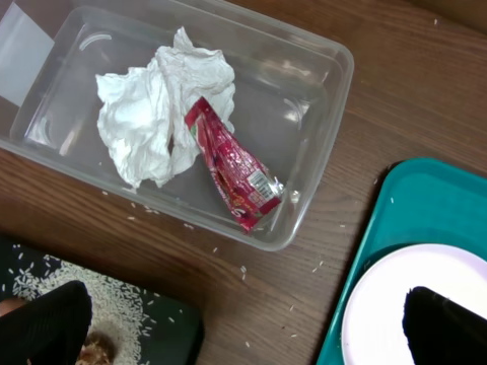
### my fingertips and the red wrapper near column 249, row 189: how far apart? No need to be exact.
25 cm

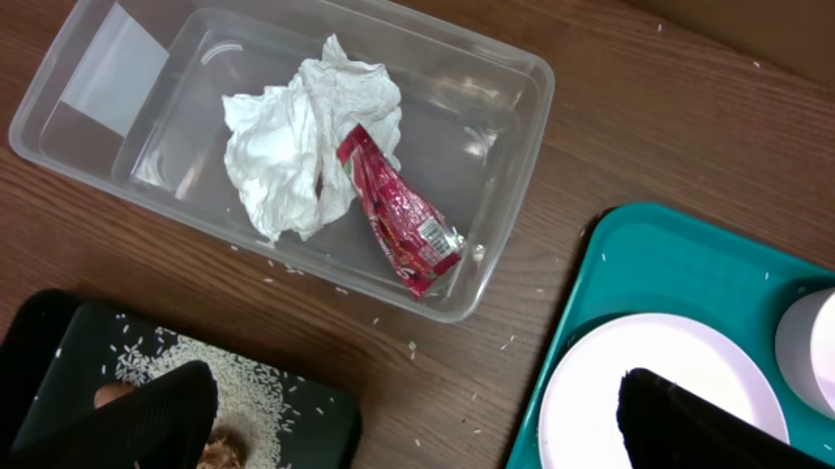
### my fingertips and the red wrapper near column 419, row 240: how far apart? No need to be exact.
25 cm

